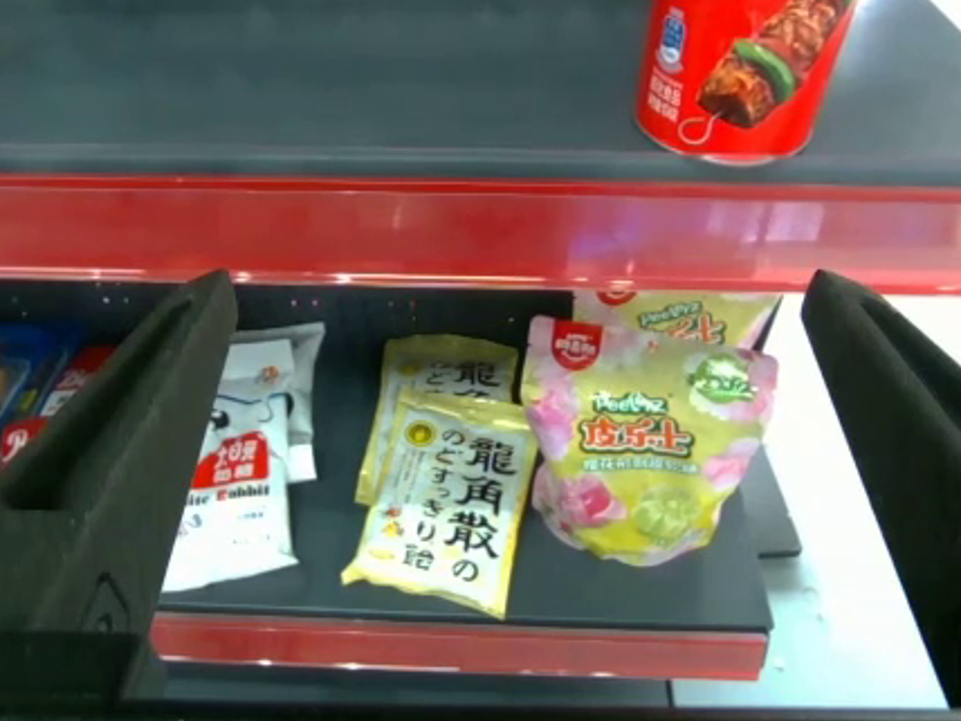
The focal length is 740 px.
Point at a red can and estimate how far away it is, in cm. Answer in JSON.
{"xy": [753, 32], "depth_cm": 23.0}
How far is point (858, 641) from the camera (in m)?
1.08
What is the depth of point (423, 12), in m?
0.36
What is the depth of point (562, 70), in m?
0.32
